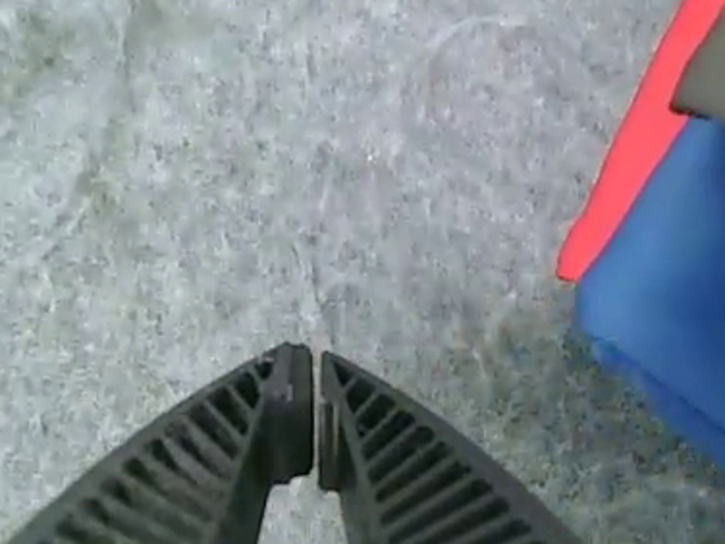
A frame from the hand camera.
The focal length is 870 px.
Where along the depth axis is the surface at (226,280), counting from the camera (metres)?
=> ~0.200 m
What distance is the surface at (502,114) from the camera at (metres)?
=> ~0.211 m
The surface at (311,517): less than 0.1 m from camera? (Y/N)
=> N
How far away from the viewer does the surface at (481,234) sit (metres)?
=> ~0.205 m
What distance separates the surface at (10,122) from the camera (metres)?
=> ~0.205 m
From the camera, how far is the surface at (537,14) (metres)?
=> ~0.217 m
